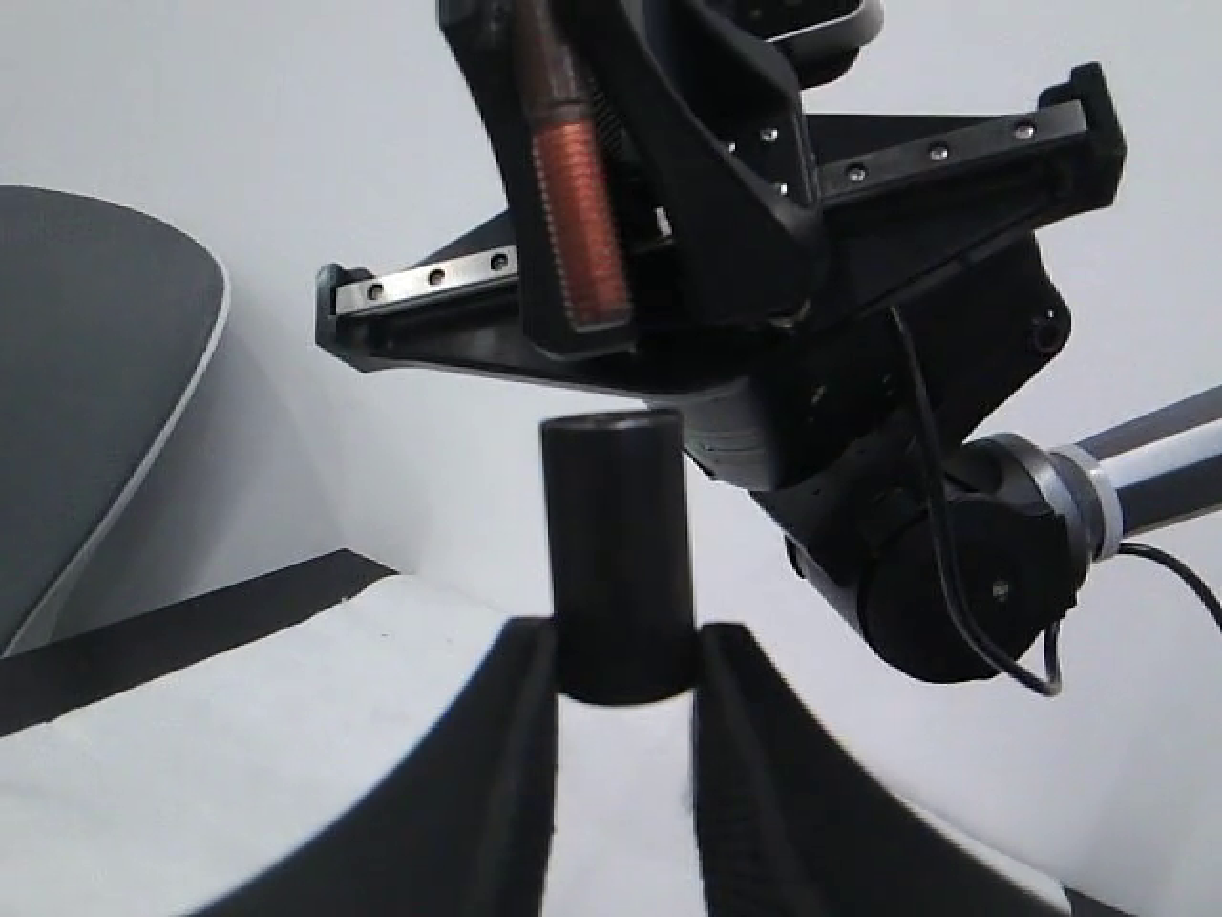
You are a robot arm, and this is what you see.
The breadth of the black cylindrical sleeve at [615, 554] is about 0.7 inches.
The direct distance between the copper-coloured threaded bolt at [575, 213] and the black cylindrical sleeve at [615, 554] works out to 2.2 inches.
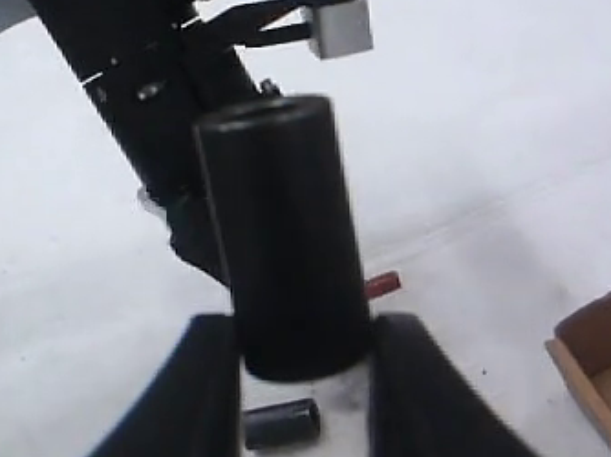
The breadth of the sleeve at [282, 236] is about 0.7 inches.
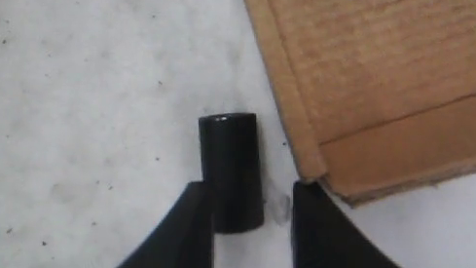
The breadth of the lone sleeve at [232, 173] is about 0.7 inches.
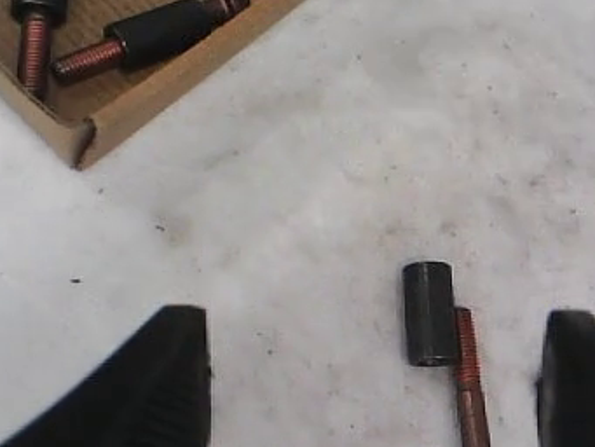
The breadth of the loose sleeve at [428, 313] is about 0.7 inches.
